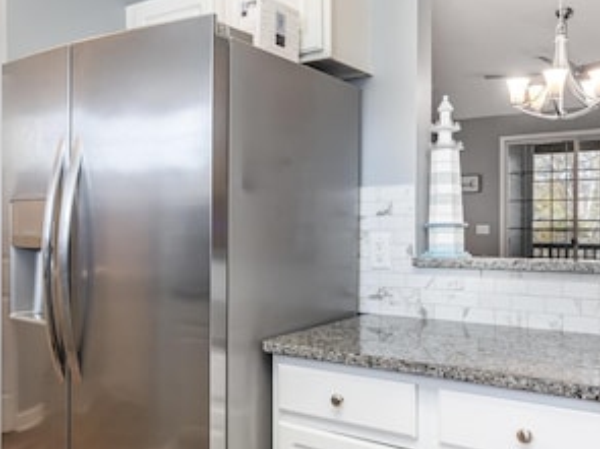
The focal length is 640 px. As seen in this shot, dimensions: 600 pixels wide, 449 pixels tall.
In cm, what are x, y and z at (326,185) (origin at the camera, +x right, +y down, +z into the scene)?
(8, -12, 204)

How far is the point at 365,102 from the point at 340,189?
0.35 metres

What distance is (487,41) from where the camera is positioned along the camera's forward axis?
5704 millimetres

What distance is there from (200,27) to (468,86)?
18.3 feet

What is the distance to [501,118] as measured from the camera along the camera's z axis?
7.68 metres

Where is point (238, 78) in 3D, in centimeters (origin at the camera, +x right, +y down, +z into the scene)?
(-16, -38, 167)

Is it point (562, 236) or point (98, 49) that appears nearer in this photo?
point (98, 49)

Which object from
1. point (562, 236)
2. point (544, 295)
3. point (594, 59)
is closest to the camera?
point (544, 295)

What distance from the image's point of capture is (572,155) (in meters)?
7.37

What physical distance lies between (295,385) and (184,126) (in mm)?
733

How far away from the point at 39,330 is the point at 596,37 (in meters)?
5.15

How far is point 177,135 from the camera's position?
1.64 m

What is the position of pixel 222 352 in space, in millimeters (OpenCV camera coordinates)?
(-196, 322, 1604)

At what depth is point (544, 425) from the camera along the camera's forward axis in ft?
4.42

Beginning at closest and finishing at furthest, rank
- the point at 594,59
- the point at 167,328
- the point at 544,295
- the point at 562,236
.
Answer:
the point at 167,328, the point at 544,295, the point at 594,59, the point at 562,236

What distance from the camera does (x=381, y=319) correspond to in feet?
6.97

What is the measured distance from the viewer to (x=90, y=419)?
1776 millimetres

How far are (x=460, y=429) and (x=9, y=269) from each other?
143cm

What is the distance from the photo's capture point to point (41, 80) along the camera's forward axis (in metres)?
1.92

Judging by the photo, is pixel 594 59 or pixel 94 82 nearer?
pixel 94 82

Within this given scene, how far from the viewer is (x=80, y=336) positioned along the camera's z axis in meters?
1.78

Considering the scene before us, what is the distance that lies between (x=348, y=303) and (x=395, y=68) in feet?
2.68

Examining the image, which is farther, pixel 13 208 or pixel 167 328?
pixel 13 208
